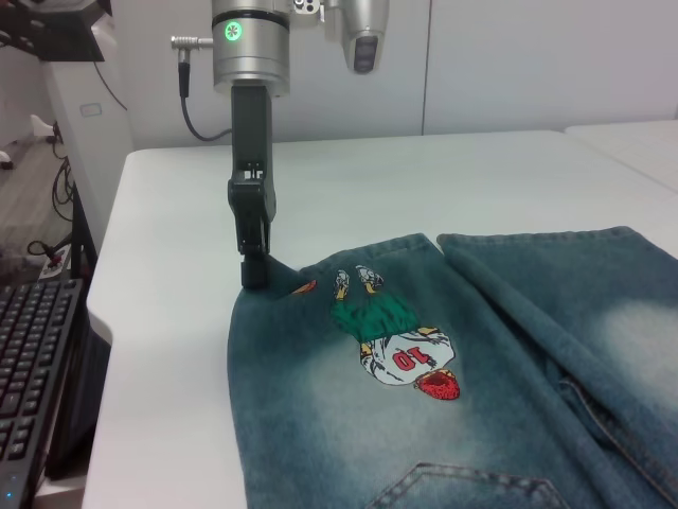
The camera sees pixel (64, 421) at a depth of 643 millimeters.
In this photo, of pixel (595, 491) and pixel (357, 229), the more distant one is pixel (357, 229).
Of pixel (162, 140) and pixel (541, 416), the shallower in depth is pixel (541, 416).
